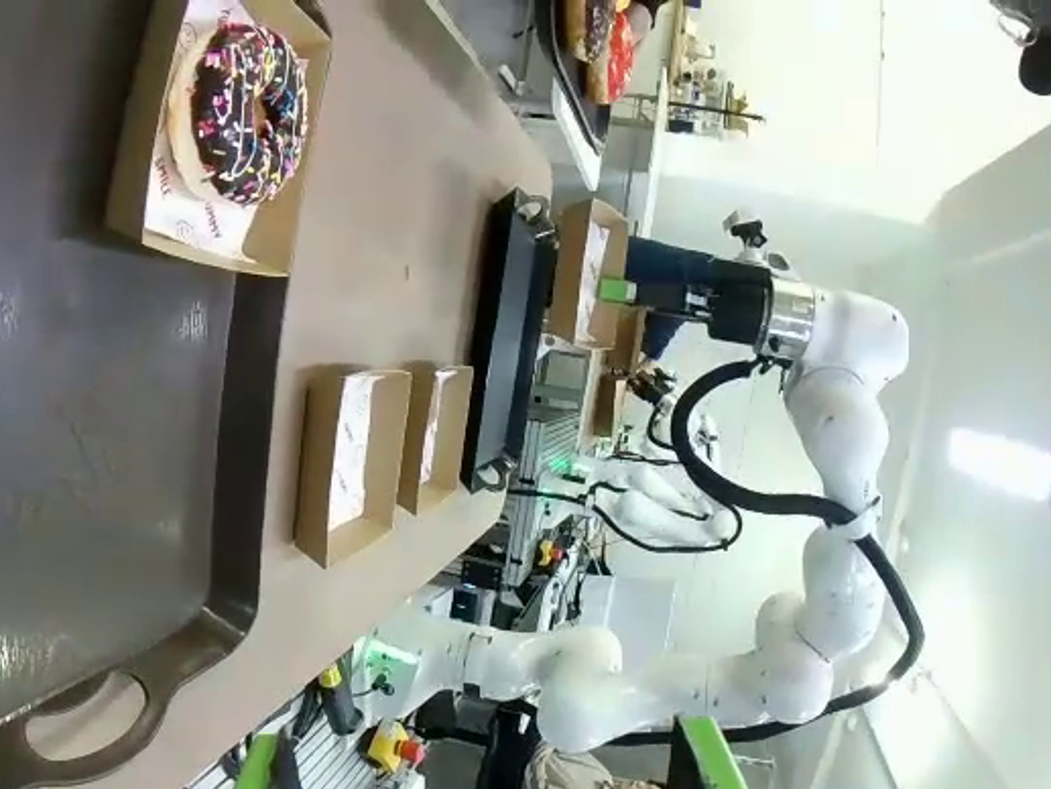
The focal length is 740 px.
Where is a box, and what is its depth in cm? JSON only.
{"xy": [336, 421], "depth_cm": 50.7}
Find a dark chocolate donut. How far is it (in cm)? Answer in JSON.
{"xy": [249, 70], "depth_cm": 28.7}
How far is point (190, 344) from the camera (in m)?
0.364
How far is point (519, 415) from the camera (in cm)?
115.0
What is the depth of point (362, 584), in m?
0.699
